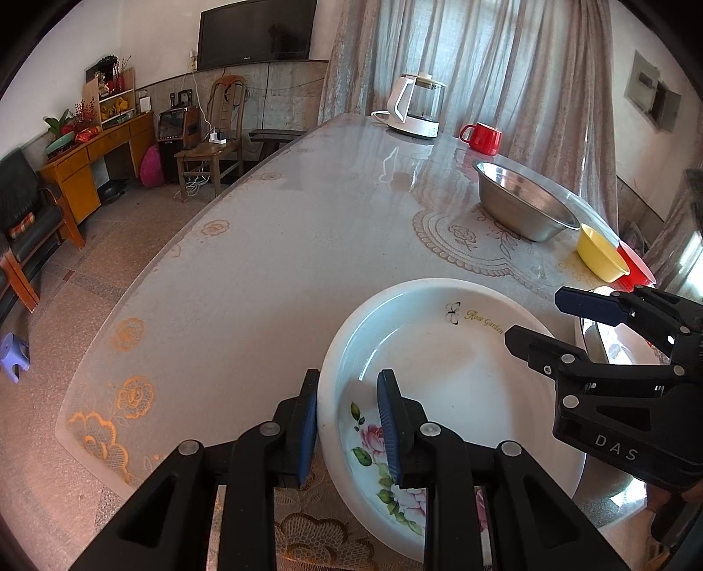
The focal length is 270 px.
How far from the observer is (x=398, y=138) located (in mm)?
528

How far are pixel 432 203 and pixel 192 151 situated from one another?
2049 mm

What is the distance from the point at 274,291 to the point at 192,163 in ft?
7.226

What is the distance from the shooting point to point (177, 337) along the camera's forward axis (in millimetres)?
137

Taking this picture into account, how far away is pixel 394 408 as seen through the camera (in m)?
0.090

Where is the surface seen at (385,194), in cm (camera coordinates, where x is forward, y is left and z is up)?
(29.0, -4.2, 12.9)

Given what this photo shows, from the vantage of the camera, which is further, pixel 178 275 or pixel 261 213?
pixel 261 213

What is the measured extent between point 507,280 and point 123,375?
30.4 cm

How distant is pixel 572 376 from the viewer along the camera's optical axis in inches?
3.20

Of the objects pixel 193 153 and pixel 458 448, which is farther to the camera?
pixel 193 153

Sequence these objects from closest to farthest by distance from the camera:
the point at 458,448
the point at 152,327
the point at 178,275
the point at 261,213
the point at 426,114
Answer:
the point at 458,448 < the point at 152,327 < the point at 178,275 < the point at 261,213 < the point at 426,114

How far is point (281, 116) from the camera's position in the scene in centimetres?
166.2

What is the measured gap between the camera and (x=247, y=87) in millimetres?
1465

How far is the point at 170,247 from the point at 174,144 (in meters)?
2.385

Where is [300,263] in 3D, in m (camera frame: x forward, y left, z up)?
(0.192, 0.036, 0.032)

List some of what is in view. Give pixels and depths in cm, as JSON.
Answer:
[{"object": "white deep plate", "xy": [440, 352], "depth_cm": 14.9}]

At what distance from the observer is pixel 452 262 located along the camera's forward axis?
8.66 inches

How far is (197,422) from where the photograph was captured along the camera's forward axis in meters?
0.109
